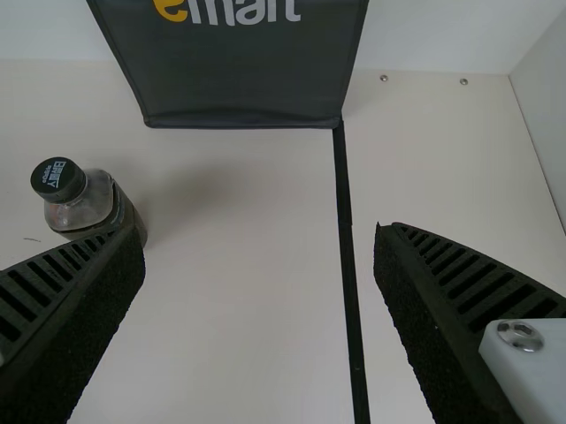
Tell me how far into the scene the point at column 317, row 370 sits, measured from the camera. 15.5 inches.
Quick one: the side wall at column 547, row 101 or the point at column 207, row 335, which is farther out from the camera? The side wall at column 547, row 101.
In terms of distance to the camera, which is greater: the point at column 388, row 260 or the point at column 339, row 353? The point at column 339, row 353.
Depth of the point at column 47, row 361 from the viewer? 2.6 inches.
Find the depth of the point at column 317, row 171. 19.9 inches.
how far away is the point at column 227, row 339 from the camera in this shot 15.9 inches.
